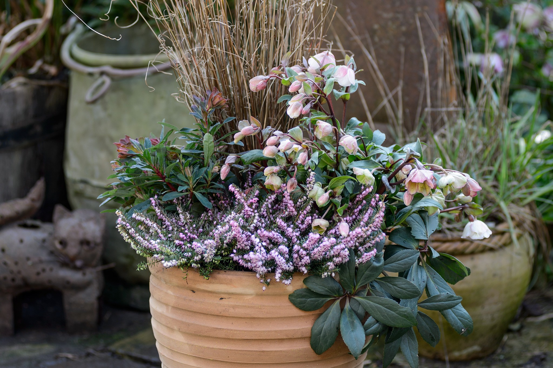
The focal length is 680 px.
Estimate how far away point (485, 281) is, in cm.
148.0
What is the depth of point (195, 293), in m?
0.947
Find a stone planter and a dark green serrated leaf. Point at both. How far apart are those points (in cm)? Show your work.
Stone planter: at (484, 292), depth ≈ 148.6 cm
Dark green serrated leaf: at (387, 311), depth ≈ 90.3 cm
Offset in the image plane ≈ 31.4 cm
Depth offset = 148.6 − 90.3 = 58.3 cm
Straight-line distance = √(offset in the image plane² + depth offset²) = √(31.4² + 58.3²) = 66.2 cm
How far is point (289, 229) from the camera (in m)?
0.926
